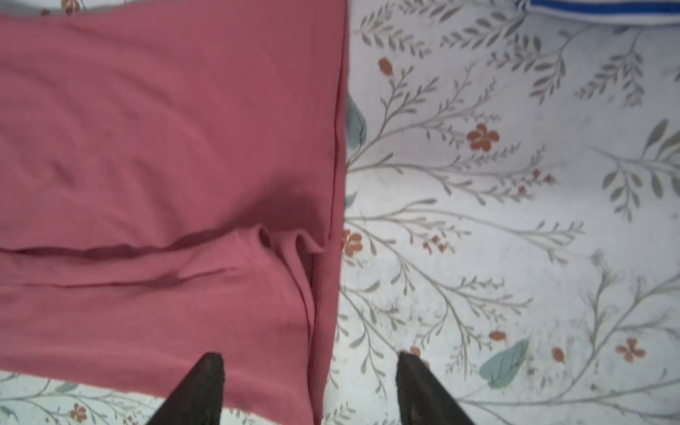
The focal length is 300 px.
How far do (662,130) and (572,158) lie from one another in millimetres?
39

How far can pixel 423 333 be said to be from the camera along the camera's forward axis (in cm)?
18.6

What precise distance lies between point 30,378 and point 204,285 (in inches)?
7.26

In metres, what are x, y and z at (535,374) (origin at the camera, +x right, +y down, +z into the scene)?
(0.107, 0.084, 0.182)

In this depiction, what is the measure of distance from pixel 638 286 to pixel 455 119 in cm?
12.2

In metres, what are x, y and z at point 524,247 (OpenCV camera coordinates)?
(0.098, 0.017, 0.174)

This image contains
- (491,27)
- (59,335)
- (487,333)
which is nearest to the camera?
(491,27)

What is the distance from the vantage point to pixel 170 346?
0.669 feet

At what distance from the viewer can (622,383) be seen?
6.99 inches

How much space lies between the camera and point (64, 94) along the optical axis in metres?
0.19

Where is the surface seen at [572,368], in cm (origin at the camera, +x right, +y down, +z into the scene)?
(12.4, 7.8, 17.9)

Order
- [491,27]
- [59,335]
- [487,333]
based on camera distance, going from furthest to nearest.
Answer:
[59,335]
[487,333]
[491,27]

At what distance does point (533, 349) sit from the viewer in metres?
0.18

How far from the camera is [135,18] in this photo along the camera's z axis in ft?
0.59

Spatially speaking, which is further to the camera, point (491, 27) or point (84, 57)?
point (84, 57)

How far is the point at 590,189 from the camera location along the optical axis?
0.547 ft

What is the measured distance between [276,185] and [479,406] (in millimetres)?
170

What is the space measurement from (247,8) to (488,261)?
0.644ft

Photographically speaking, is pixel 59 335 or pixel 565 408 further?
pixel 59 335

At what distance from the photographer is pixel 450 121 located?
0.17 metres

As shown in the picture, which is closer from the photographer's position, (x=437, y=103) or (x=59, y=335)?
(x=437, y=103)

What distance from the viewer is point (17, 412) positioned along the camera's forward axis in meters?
0.23

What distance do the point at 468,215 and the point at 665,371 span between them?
0.396 ft
